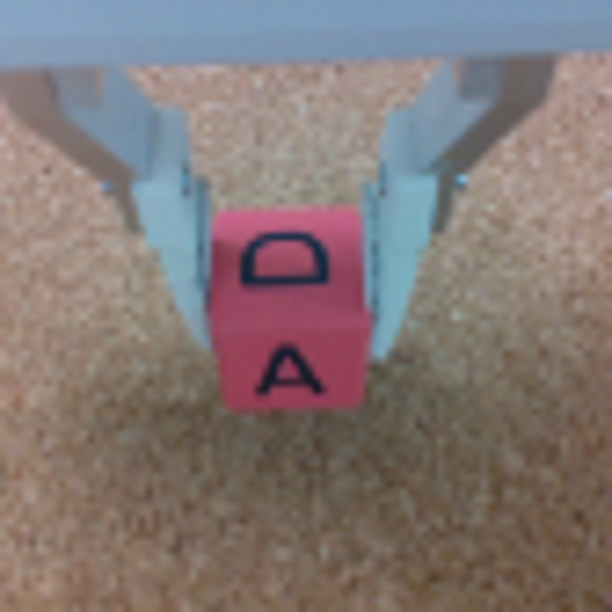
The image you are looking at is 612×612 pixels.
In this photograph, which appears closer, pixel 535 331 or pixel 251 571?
pixel 251 571

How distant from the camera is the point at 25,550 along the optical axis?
0.608 ft

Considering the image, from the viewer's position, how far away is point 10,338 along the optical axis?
0.221m

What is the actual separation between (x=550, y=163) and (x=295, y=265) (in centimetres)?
12.7

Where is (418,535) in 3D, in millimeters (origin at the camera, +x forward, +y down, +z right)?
(186, 55, 25)

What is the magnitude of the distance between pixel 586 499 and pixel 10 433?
14.8 centimetres

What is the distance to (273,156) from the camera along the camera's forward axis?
0.264 meters

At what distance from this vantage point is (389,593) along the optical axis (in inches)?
7.00

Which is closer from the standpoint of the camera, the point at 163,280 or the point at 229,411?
the point at 229,411

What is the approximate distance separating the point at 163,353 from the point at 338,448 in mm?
57

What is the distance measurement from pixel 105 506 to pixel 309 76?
0.570 ft

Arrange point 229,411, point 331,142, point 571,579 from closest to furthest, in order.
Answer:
point 571,579
point 229,411
point 331,142

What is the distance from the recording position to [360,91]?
28.2 centimetres

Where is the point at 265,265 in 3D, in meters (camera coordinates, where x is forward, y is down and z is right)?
(0.173, -0.009, -0.011)

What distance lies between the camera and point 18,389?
21.1cm

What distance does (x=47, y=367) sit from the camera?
21.5 cm

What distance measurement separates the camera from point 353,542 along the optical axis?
0.185 m

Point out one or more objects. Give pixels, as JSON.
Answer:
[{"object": "pink block", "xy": [295, 331]}]
